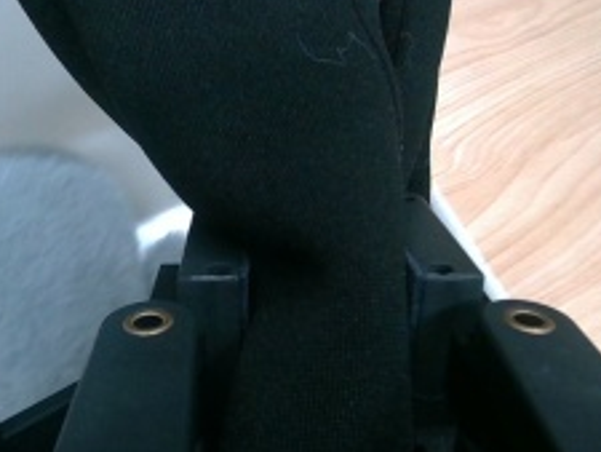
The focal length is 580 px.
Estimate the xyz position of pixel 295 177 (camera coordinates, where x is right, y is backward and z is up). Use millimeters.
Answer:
(-1, -89, 7)

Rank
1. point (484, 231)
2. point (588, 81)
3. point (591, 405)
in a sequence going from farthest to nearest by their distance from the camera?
point (588, 81), point (484, 231), point (591, 405)

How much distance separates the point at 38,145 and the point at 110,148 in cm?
3.6

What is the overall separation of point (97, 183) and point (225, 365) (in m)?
0.17

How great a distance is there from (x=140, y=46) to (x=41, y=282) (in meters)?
0.15

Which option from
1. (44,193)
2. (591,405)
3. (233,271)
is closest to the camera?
(591,405)

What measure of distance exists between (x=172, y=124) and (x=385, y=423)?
55 mm

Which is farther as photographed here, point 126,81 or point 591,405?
point 126,81

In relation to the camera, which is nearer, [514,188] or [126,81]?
[126,81]

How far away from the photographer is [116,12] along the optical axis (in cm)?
8.8

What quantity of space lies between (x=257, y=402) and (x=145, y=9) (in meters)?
0.06

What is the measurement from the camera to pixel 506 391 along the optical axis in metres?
0.07

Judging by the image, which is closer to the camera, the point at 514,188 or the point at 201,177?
the point at 201,177

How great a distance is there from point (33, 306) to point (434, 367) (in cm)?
17.2

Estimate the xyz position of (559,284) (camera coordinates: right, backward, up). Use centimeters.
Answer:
(14.6, -33.4, -3.3)

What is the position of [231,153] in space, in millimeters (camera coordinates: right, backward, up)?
(-11, -89, 11)

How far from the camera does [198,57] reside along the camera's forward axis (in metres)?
0.09

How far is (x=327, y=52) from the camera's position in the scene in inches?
3.58

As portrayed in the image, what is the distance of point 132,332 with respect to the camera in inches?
2.93

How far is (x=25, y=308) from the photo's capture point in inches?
8.33

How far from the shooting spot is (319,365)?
0.275 ft

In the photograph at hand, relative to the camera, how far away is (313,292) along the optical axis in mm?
89

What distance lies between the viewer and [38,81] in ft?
0.84
